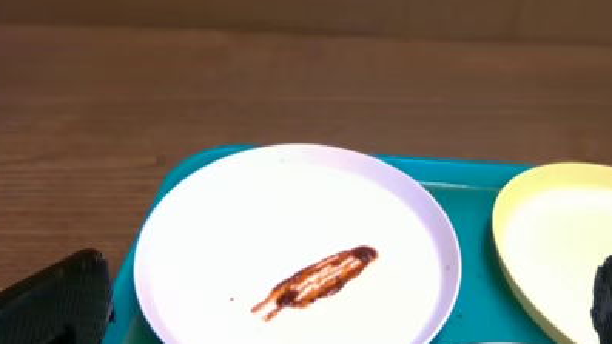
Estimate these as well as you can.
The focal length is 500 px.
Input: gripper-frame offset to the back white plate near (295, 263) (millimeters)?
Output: It's 35 millimeters to the left, 147 millimeters down and 155 millimeters forward in the gripper's frame.
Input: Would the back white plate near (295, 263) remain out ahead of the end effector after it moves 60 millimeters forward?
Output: yes
